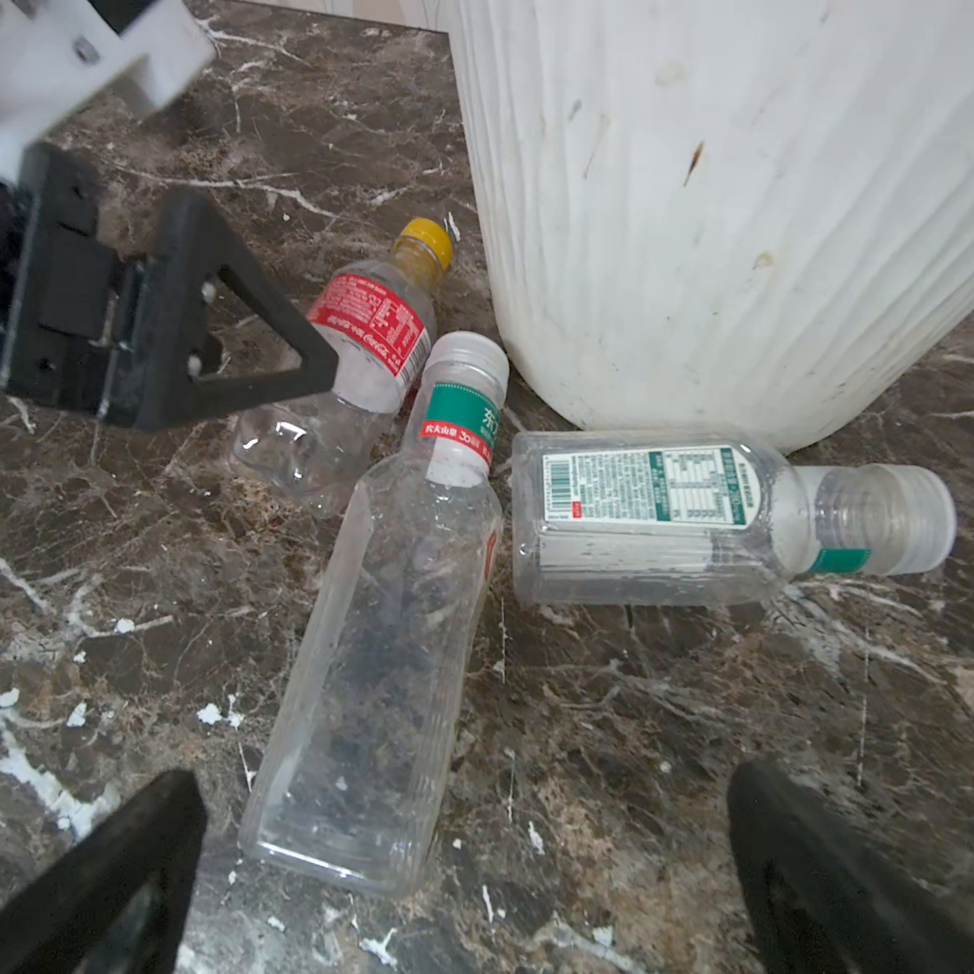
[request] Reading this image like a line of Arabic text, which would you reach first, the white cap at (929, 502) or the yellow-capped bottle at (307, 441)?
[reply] the white cap
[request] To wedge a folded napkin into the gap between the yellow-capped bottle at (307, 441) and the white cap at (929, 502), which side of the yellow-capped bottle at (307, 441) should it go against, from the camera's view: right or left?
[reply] right
